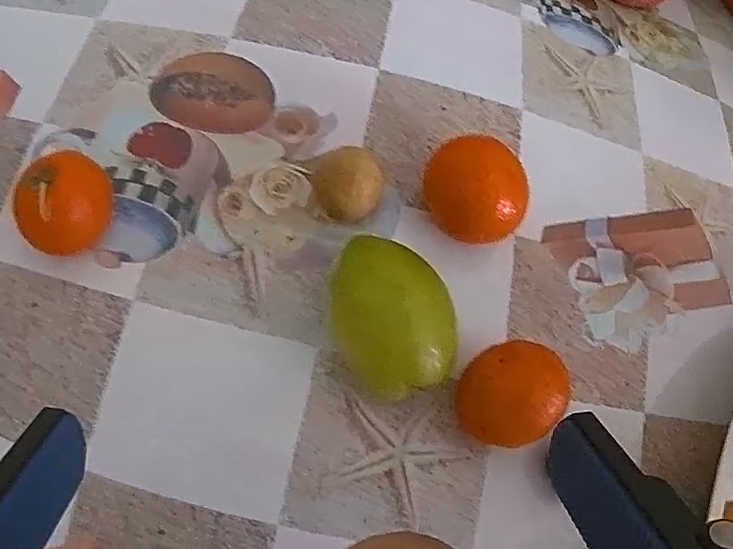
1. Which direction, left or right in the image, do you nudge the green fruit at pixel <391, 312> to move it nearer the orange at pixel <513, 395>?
right
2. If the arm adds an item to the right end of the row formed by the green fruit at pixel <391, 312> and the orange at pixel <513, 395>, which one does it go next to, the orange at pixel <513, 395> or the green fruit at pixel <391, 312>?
the orange
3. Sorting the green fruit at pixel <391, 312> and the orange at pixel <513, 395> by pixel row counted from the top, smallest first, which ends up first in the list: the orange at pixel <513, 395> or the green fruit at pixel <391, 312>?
the green fruit
